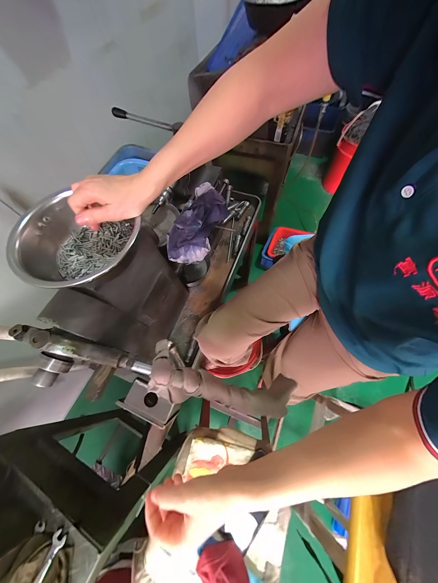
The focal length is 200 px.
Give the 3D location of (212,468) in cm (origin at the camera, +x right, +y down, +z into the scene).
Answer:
(-1.5, 38.8, 42.8)

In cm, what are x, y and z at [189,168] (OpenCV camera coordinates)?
(-4.3, -17.9, 28.6)

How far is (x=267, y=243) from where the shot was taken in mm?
1320

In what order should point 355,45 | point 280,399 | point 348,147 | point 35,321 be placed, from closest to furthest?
point 355,45
point 280,399
point 35,321
point 348,147

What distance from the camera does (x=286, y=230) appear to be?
1.31m

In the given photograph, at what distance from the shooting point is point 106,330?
0.33 m

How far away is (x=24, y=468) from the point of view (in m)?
0.43

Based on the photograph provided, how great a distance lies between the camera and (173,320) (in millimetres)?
563

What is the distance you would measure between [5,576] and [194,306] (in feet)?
1.97

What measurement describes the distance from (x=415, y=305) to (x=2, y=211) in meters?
0.89

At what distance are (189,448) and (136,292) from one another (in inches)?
14.84

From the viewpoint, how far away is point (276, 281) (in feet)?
1.37

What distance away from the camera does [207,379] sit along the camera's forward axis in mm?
295

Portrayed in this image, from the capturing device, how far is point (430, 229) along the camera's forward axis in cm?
17.3

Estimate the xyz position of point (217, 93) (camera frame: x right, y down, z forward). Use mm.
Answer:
(-2, -254, 251)

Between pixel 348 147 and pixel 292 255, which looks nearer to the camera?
pixel 292 255

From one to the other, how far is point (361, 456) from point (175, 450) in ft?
3.18

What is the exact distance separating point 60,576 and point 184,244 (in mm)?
644

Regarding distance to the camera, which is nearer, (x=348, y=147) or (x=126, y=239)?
(x=126, y=239)

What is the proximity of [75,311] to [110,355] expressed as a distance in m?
0.09

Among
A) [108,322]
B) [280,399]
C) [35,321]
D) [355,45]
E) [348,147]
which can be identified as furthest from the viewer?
[348,147]

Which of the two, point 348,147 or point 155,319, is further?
point 348,147

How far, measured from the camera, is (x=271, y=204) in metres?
1.10
